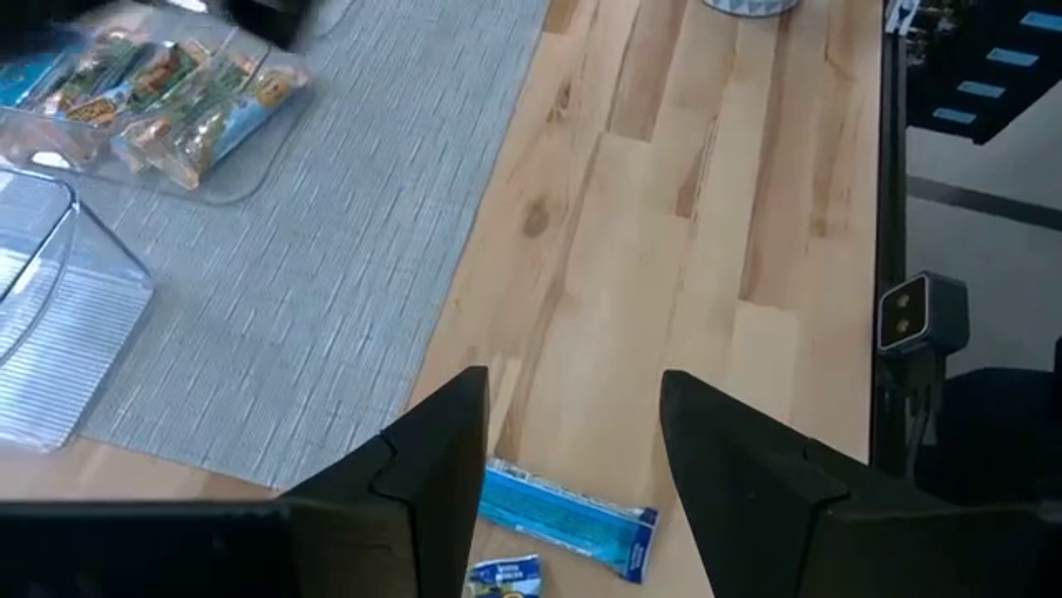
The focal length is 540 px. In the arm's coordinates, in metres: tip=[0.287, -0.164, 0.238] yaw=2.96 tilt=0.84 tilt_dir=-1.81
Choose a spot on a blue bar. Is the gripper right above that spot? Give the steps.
Blue bar: pixel (565, 519)
Where the gripper would land: (527, 522)
Gap right in the image ≈ 0.022 m
Gap up in the image ≈ 0.002 m
Image right, in the arm's axes = (cos(yaw), sin(yaw)) = (cos(2.96), sin(2.96)) = (-0.984, 0.181)
Image up, in the arm's axes = (-sin(yaw), cos(yaw)) = (-0.181, -0.984)
Move = gap right * image right + gap up * image up = 0.022 * (-0.984, 0.181) + 0.002 * (-0.181, -0.984) = (-0.022, 0.002) m
New position = tip + move = (0.287, -0.164) + (-0.022, 0.002) = (0.265, -0.162) m
Distance to move = sqrt((-0.022)^2 + 0.002^2) = 0.022 m
Lined up (within 0.02 m)? 0.022 >= 0.02, so no
